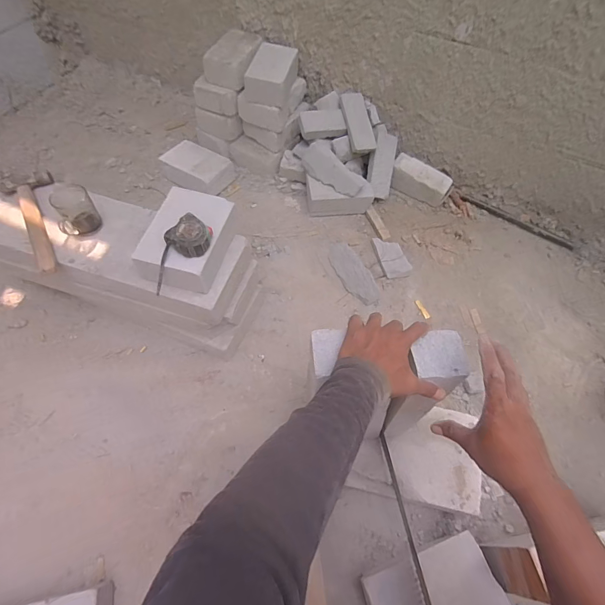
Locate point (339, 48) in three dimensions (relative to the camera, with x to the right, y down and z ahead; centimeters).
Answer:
(11.2, -75.4, 109.6)

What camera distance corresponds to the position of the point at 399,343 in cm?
49.7

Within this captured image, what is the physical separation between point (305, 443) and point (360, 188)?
92.2 cm

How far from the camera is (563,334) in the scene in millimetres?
989

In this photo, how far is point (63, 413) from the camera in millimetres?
822

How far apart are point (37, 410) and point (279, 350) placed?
56.1cm

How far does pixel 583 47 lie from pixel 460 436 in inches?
39.13

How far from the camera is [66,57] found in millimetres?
1380

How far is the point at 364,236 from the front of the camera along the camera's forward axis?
1136mm

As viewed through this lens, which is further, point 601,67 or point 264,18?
point 264,18

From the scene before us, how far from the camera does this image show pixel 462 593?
2.118 ft

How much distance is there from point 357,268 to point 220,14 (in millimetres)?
924

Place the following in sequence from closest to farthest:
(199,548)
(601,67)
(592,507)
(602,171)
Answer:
(199,548), (592,507), (601,67), (602,171)

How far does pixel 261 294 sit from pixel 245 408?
0.291 m

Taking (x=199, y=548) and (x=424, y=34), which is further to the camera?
(x=424, y=34)

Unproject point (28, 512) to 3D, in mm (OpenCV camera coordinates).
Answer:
(-543, 416, 718)

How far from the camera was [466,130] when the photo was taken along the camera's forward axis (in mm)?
1102

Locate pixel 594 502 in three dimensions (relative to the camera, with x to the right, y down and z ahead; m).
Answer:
(0.656, 0.449, 0.793)

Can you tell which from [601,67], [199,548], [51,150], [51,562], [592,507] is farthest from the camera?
[51,150]

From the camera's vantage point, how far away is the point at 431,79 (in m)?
1.056

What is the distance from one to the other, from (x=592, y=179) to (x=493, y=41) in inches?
19.77

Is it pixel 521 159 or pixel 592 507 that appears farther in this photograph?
pixel 521 159

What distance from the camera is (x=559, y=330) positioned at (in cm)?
99.5
